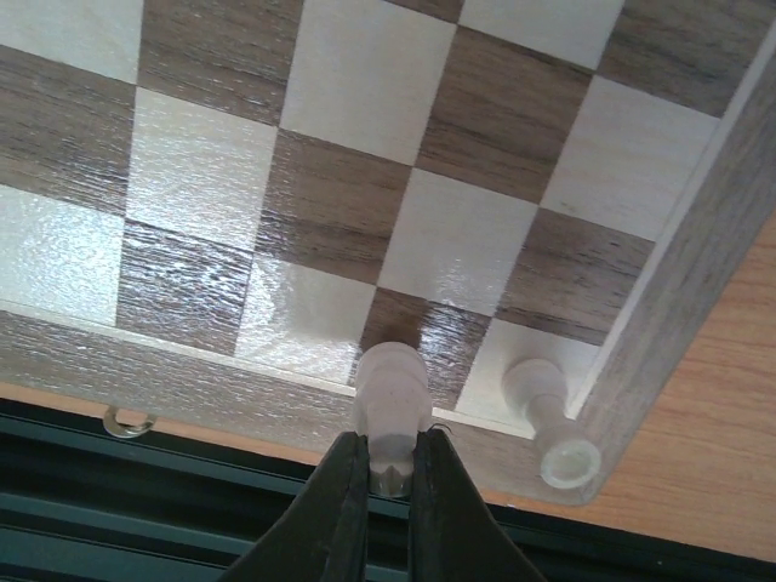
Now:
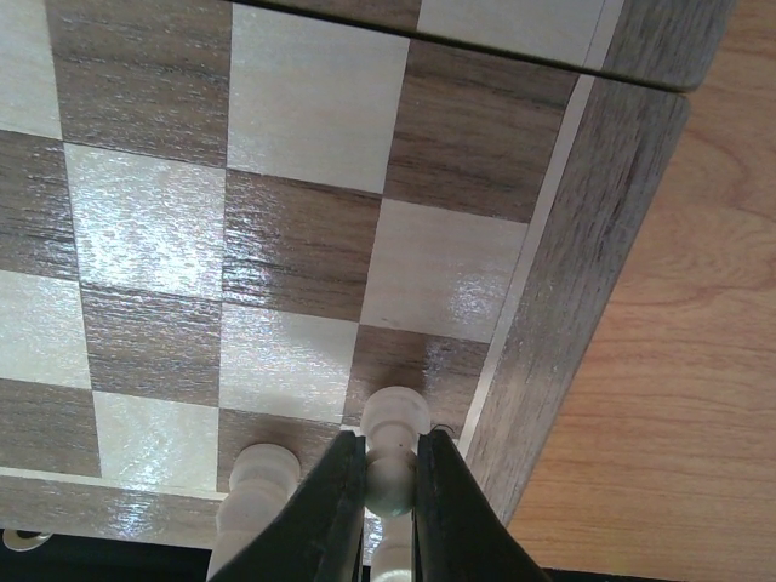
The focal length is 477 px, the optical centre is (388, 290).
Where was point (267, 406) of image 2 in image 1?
[425, 290]
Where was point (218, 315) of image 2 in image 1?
[405, 181]
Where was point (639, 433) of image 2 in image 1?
[738, 385]
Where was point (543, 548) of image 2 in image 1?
[620, 506]
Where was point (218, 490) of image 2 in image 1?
[348, 383]
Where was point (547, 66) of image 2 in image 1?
out of view
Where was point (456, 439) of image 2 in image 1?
[598, 346]
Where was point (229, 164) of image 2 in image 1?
[461, 20]
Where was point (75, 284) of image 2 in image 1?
[273, 130]
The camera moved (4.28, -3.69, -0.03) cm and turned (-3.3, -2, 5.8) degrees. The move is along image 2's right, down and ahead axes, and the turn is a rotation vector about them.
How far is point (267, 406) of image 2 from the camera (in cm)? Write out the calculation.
Same point in image 1: (425, 290)
Lens distortion: small
Corrected for the turn = (425, 290) rotated by (3.3, 2, -5.8) degrees = (440, 258)
Parallax in x = 440 − 267 = 173 px
Pixels from centre = 440 − 388 = 52 px
Depth = (focal length × move right − pixels from centre × move ahead) / parallax = (477 × 4.28 − 52 × (-0.03)) / 173 = (2041.56 − (-1.56)) / 173 = 2043.12 / 173 = 11.8 cm
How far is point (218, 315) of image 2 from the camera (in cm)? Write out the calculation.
Same point in image 1: (405, 181)
Lens distortion: small
Corrected for the turn = (405, 181) rotated by (3.3, 2, -5.8) degrees = (409, 149)
Parallax in x = 409 − 218 = 191 px
Pixels from centre = 409 − 388 = 21 px
Depth = (focal length × move right − pixels from centre × move ahead) / parallax = (477 × 4.28 − 21 × (-0.03)) / 191 = (2041.56 − (-0.63)) / 191 = 2042.19 / 191 = 10.7 cm
